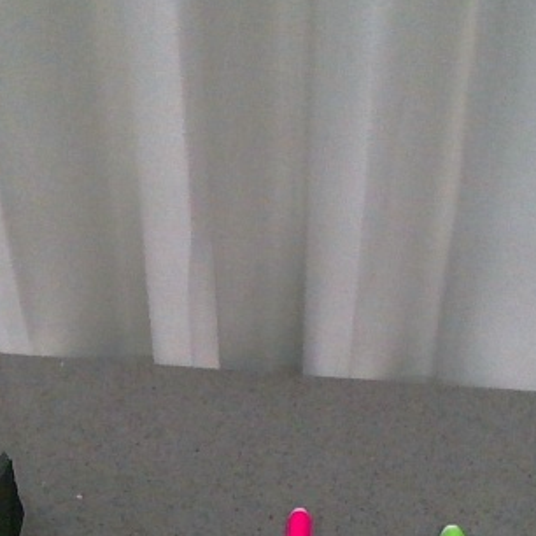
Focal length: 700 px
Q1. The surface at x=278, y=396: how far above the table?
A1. 0.0in

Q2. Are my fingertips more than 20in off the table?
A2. no

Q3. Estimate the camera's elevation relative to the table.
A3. 14.1in

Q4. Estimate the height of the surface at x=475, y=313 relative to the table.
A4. 2.4in

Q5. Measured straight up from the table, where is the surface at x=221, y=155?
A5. 7.6in

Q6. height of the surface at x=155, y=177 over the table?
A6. 7.0in

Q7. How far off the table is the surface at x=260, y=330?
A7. 0.7in

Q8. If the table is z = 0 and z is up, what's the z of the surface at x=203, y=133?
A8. 8.4in

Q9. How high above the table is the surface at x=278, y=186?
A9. 6.4in

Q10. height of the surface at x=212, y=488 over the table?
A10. 0.0in

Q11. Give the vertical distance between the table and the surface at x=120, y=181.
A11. 6.3in

